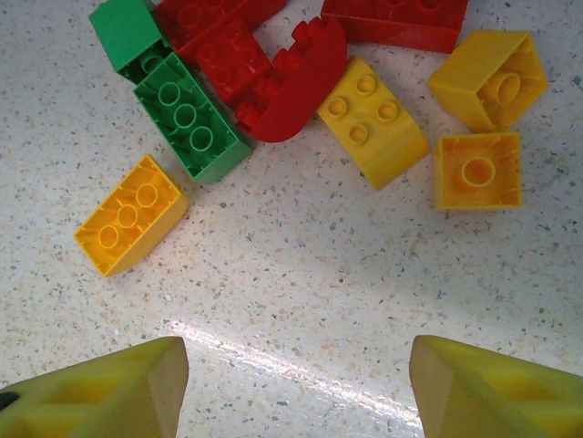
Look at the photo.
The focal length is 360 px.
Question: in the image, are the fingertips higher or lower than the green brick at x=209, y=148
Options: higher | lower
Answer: lower

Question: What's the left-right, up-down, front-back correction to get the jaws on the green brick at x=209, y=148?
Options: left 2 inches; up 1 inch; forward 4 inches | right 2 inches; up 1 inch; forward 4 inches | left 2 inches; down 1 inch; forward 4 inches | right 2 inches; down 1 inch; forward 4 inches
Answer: left 2 inches; up 1 inch; forward 4 inches

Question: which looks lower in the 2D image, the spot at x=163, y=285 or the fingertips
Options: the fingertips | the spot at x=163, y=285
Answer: the fingertips

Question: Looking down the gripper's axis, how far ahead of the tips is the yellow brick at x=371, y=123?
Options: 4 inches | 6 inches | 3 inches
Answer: 4 inches

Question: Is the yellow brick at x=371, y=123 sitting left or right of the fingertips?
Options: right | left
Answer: right

